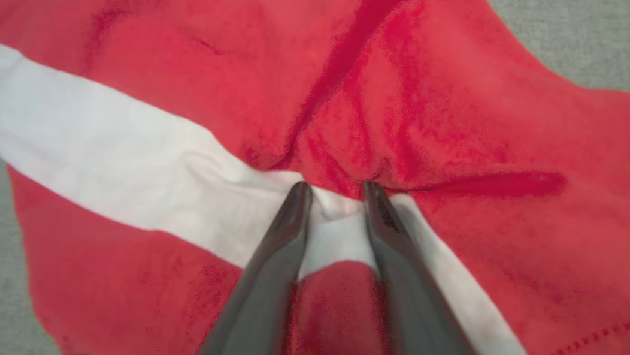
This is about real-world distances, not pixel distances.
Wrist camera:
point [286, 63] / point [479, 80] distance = 2 inches
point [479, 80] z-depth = 3 inches
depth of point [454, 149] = 3 inches
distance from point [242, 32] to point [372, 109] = 2 inches
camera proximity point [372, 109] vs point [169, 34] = point [372, 109]
